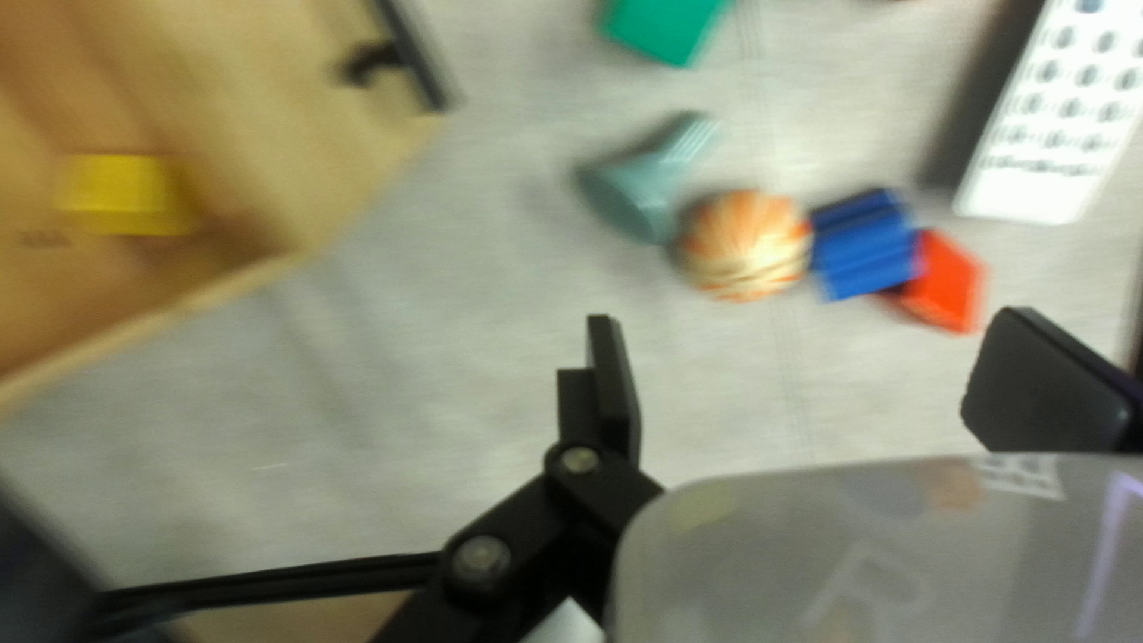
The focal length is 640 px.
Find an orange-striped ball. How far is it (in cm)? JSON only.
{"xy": [746, 243], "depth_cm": 28.3}
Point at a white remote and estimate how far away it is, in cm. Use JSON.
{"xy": [1063, 114], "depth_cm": 25.1}
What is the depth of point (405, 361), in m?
0.396
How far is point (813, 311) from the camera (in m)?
0.343
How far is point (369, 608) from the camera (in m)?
0.537
